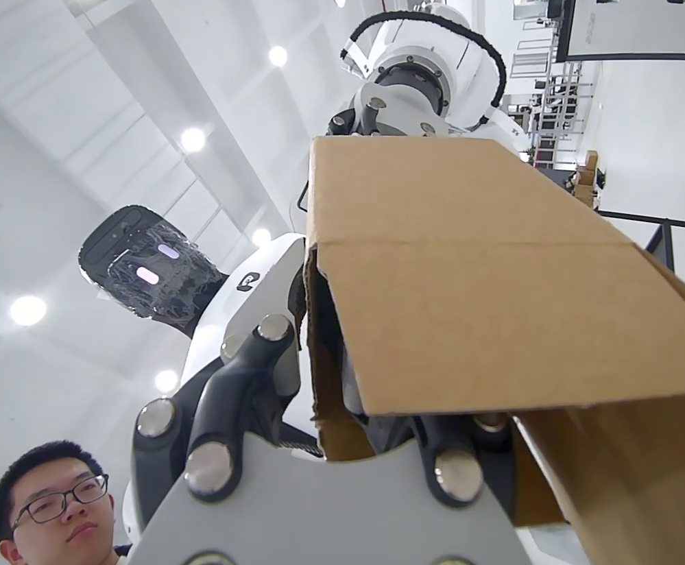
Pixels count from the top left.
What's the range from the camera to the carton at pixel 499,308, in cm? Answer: 8.0 centimetres.
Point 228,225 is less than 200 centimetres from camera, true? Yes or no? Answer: No.
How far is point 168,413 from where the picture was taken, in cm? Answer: 7.7 centimetres.
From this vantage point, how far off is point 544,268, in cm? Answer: 8.8 centimetres.
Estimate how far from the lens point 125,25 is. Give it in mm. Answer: 2915 millimetres.
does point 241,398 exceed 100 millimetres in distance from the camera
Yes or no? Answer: No.
